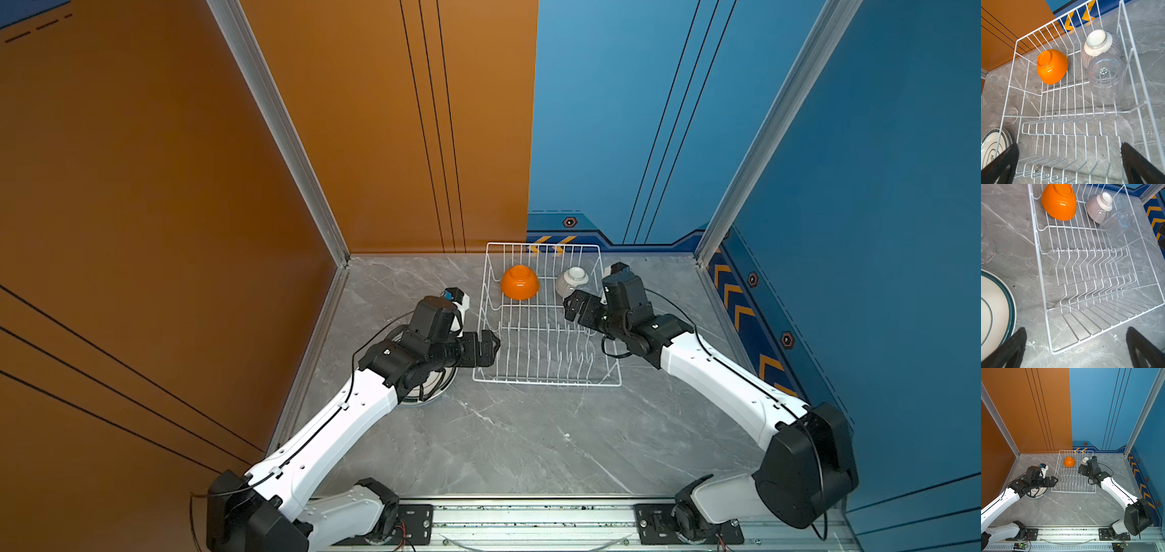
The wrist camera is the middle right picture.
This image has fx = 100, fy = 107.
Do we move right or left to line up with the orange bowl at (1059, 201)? left
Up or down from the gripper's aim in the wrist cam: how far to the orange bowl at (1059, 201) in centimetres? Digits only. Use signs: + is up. +13.0
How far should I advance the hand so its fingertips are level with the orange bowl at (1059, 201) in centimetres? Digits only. 29.0
